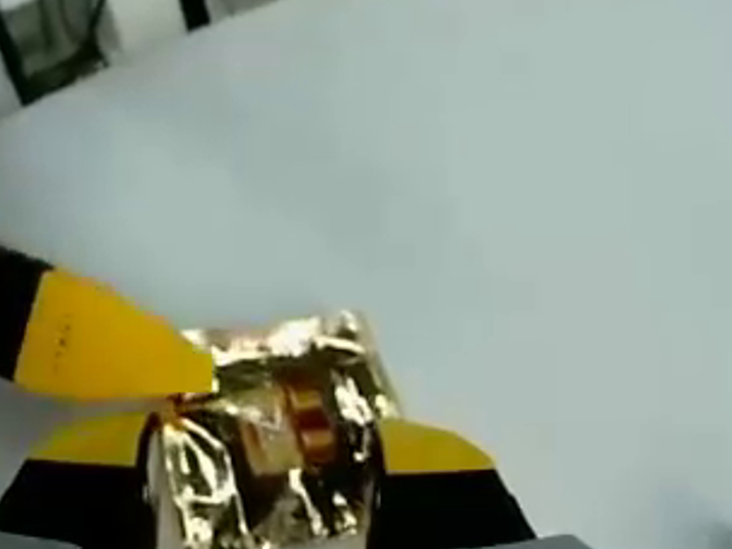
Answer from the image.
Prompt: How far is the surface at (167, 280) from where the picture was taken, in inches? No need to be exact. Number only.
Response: 7

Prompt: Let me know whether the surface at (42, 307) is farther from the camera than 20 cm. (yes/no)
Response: no

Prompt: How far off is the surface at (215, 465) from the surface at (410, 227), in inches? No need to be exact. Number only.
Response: 4

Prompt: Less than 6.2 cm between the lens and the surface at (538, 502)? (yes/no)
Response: no

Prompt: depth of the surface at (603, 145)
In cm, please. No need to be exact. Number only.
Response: 22

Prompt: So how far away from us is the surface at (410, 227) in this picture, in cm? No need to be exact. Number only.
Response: 19

